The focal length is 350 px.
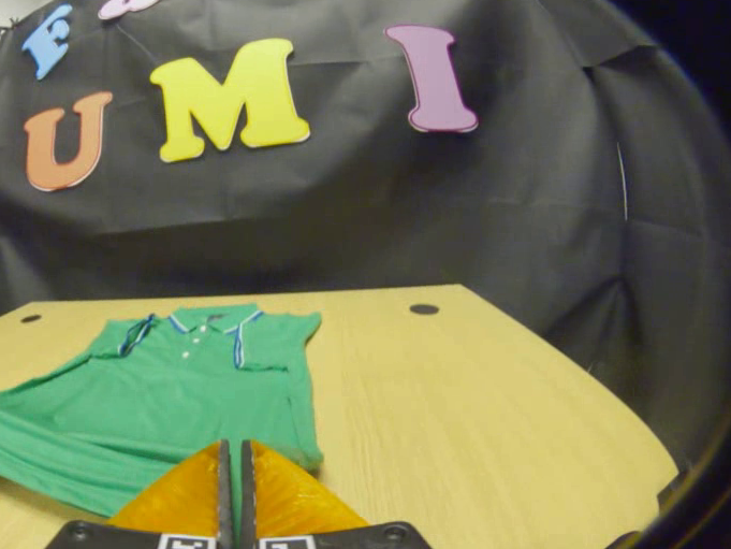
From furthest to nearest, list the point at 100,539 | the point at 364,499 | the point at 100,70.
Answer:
the point at 100,70, the point at 364,499, the point at 100,539

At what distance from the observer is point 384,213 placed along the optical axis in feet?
2.384

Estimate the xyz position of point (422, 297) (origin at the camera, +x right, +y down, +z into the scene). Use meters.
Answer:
(0.121, 0.051, 0.716)

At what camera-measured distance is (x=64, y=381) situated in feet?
0.980

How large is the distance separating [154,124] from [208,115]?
0.142 metres

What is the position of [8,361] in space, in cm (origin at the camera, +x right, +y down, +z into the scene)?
(-56.0, 16.1, 30.9)

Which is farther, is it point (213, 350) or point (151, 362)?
point (213, 350)

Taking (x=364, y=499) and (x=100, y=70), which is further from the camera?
(x=100, y=70)

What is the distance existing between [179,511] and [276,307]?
23.36 inches

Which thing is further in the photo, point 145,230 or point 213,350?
point 145,230

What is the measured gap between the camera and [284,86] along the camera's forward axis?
0.642 m

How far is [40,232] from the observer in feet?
2.004

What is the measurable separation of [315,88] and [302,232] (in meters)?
0.369

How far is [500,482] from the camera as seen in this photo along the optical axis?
9.00 inches

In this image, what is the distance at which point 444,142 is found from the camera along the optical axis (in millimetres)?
682

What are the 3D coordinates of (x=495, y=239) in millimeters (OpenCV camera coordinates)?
(302, -90, 742)

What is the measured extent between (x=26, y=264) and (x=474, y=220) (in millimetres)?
1211

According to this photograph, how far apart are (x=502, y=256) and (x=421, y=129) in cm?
35.0

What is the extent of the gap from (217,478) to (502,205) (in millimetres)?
768

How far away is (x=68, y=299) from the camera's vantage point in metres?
0.680

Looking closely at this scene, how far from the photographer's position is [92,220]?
0.633m

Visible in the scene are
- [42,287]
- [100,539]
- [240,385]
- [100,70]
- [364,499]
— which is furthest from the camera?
[42,287]

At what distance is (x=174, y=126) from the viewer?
638 millimetres
